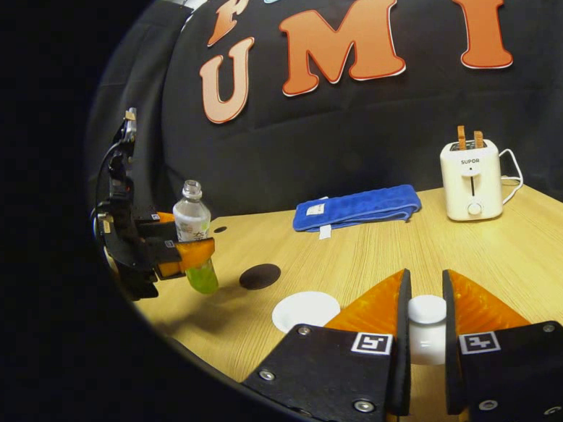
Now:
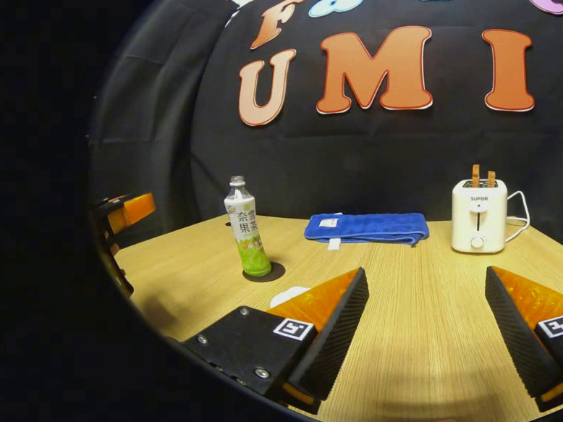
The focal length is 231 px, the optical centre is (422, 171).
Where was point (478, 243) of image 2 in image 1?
[476, 209]
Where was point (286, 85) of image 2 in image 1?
[248, 74]
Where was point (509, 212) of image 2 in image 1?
[503, 172]
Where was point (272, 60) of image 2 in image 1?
[230, 52]
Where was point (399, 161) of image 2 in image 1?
[378, 133]
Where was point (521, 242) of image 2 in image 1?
[519, 203]
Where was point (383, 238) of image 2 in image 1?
[374, 217]
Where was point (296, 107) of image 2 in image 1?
[261, 95]
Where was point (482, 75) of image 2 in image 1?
[455, 36]
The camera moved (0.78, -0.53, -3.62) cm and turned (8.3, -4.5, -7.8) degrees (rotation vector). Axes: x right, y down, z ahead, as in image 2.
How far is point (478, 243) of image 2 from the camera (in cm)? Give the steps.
In image 1: (476, 209)
Lens distortion: too large to triangulate
Estimated depth ≈ 45.3 cm
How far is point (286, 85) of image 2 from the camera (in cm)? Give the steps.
In image 1: (248, 74)
Lens distortion: too large to triangulate
Estimated depth ≈ 65.1 cm
